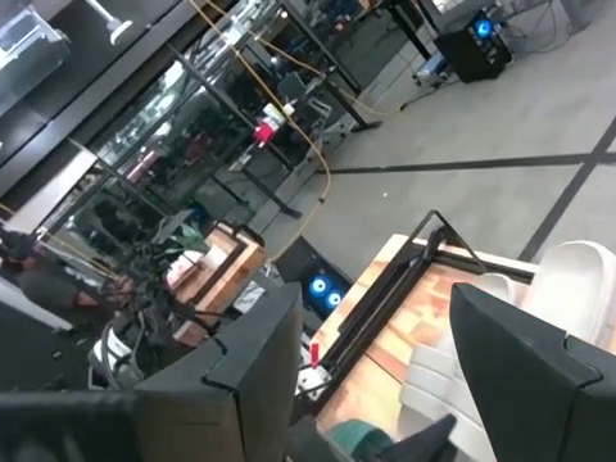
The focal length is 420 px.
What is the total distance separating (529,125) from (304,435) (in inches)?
100.66

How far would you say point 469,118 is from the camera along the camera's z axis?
2.980m

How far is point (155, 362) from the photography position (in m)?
0.438

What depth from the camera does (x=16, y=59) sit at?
3.586 meters

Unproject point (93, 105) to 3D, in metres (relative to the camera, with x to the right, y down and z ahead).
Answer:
(-2.125, -1.249, 4.332)

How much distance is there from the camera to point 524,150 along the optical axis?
2224 millimetres

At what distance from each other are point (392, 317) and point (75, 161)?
4598 millimetres

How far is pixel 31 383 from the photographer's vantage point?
165.4 cm

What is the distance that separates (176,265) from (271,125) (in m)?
2.516

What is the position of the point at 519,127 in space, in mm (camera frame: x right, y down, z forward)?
(1287, -630, 2418)

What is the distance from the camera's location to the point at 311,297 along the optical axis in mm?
2112

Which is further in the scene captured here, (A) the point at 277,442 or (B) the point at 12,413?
(A) the point at 277,442

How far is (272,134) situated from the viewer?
428.6 cm

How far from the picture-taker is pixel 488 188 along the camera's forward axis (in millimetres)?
2242

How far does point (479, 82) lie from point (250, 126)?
238.4 centimetres

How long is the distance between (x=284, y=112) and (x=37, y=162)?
8.131 ft

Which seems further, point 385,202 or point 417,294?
point 385,202

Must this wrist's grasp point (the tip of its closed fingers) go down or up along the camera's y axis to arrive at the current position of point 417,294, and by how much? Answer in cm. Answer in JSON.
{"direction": "down", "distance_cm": 9.7}

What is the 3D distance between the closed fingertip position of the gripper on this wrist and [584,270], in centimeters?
29.4

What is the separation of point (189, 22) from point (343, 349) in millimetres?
4470

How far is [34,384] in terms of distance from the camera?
1.656 m

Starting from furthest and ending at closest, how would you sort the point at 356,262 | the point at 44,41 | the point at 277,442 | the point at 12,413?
the point at 44,41 > the point at 356,262 > the point at 277,442 > the point at 12,413

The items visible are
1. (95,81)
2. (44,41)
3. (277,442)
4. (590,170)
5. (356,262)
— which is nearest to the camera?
(277,442)

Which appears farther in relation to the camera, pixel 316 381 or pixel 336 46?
pixel 336 46

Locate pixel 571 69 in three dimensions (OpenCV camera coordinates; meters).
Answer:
(1.629, -0.995, 2.406)

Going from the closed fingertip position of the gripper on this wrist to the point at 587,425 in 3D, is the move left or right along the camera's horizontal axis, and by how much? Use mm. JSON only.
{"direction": "right", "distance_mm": 19}

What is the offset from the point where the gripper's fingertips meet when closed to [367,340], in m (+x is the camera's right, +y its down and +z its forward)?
(0.088, 0.180, 0.638)
